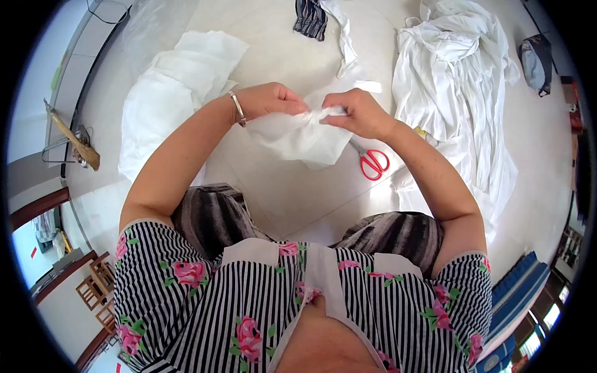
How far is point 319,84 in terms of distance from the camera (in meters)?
0.562

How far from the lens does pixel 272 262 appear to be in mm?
231

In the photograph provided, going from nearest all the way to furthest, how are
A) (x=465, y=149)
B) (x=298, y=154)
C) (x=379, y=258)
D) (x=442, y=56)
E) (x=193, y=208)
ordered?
(x=379, y=258), (x=193, y=208), (x=298, y=154), (x=442, y=56), (x=465, y=149)

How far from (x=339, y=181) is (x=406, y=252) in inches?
16.06

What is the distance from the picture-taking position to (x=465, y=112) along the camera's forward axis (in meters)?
0.499

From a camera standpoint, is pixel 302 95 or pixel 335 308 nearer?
pixel 335 308

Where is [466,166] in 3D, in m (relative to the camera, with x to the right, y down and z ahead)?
(0.675, -0.038, 0.546)

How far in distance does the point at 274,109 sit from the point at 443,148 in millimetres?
597

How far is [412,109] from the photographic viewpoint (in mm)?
520

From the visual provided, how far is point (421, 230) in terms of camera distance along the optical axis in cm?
24.3

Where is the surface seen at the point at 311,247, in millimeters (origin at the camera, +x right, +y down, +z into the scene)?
(19, 108, 277)

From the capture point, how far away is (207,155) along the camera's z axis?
0.933 ft

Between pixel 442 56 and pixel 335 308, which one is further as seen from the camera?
pixel 442 56

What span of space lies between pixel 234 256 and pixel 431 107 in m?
0.683

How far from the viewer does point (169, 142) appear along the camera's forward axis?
0.797ft

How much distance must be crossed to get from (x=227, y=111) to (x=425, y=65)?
64.9cm

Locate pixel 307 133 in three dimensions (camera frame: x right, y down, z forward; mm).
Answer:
(15, -73, 320)

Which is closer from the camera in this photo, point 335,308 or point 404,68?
point 335,308

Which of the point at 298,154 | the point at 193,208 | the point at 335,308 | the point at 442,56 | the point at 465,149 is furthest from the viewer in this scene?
the point at 465,149

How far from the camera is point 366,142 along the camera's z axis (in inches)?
23.36

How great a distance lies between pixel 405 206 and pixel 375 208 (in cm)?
10.9

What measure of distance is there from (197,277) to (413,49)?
32.13 inches

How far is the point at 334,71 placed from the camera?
21.64 inches
